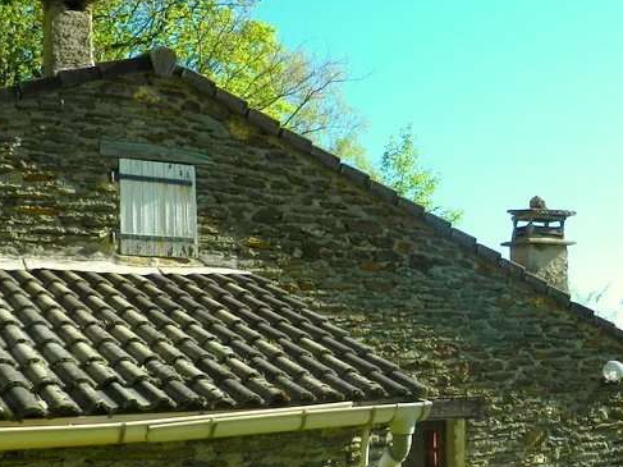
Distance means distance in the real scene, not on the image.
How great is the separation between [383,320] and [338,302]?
0.54m

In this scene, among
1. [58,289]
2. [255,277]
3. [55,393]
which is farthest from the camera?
[255,277]

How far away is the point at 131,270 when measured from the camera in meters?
7.82

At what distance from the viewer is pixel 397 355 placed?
882cm

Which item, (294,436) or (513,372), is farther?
(513,372)

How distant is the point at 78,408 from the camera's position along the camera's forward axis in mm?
5097

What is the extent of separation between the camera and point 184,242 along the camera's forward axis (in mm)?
8128

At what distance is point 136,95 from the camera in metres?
8.19

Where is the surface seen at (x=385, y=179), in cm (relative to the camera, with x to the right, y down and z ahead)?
(207, -146, 2379)

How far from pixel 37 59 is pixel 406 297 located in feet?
31.7

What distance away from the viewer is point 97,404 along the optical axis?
5165 millimetres

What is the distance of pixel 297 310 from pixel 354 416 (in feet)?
6.37

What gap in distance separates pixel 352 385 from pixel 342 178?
10.6 ft

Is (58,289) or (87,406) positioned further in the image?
(58,289)

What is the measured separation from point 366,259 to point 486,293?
5.02 feet

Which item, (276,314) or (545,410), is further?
(545,410)

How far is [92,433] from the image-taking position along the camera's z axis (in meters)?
5.06

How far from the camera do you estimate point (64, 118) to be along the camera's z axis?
785 centimetres

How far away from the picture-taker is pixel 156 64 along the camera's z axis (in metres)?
8.19

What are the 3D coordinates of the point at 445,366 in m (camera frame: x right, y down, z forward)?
(1.44, 1.43, 9.05)

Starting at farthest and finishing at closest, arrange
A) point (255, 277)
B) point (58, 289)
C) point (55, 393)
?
point (255, 277), point (58, 289), point (55, 393)

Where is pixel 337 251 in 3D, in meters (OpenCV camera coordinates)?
(0.27, 0.19, 8.75)

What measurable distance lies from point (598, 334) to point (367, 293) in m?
3.05
